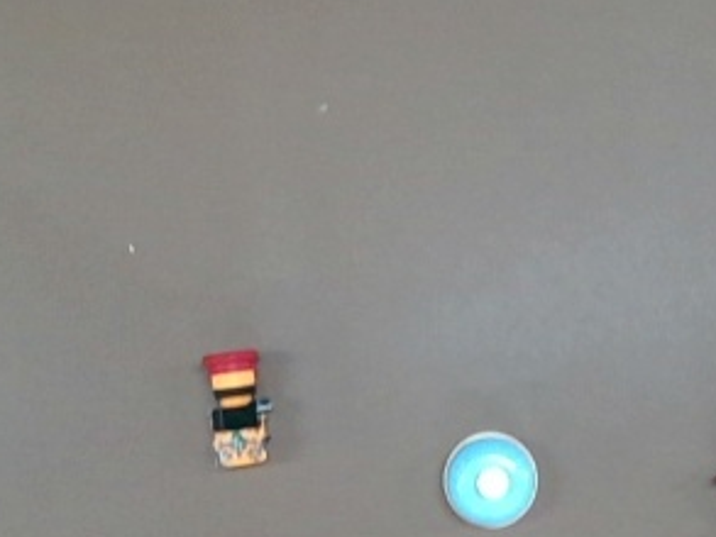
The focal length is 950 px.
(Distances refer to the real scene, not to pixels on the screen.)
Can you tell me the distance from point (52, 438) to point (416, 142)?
0.328 metres

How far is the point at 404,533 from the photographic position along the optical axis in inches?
24.97

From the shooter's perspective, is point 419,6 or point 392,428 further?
point 419,6

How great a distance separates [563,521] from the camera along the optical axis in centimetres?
62.5

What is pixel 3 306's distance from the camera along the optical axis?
27.00 inches

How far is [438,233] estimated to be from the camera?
665 millimetres

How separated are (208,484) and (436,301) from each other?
0.203 m

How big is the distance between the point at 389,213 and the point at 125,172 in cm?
18.9

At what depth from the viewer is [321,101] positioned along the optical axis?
687mm

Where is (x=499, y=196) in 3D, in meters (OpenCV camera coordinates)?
(0.099, -0.049, 0.664)

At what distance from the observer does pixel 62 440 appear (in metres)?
0.667

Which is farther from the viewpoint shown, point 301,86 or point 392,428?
point 301,86

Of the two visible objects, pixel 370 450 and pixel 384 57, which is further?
pixel 384 57

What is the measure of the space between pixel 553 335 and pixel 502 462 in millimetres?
97

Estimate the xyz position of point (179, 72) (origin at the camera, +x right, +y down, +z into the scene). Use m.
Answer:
(-0.125, -0.137, 0.700)

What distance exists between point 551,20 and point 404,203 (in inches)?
6.51

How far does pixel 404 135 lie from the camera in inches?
26.67

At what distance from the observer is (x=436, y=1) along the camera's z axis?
2.265ft

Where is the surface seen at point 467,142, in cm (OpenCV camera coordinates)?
(7.8, -8.7, 67.2)

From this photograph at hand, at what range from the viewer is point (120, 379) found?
67.0 centimetres

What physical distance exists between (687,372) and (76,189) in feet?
1.465
